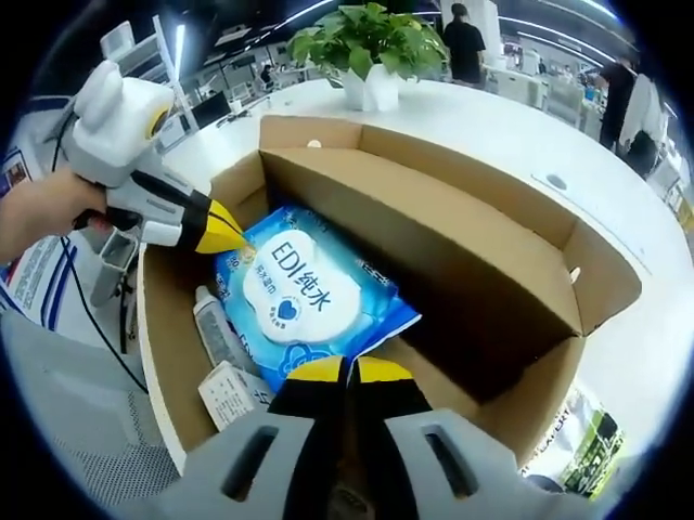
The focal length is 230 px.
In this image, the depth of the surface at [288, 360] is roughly 13.1 centimetres.
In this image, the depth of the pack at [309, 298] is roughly 14.8 centimetres.
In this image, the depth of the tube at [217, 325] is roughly 15.1 centimetres.
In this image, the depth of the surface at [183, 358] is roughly 11.7 centimetres.
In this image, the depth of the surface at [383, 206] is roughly 11.6 centimetres.
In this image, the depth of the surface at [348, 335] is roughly 13.2 centimetres.
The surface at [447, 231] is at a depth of 9.6 centimetres.
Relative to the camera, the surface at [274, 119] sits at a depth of 20.9 centimetres.
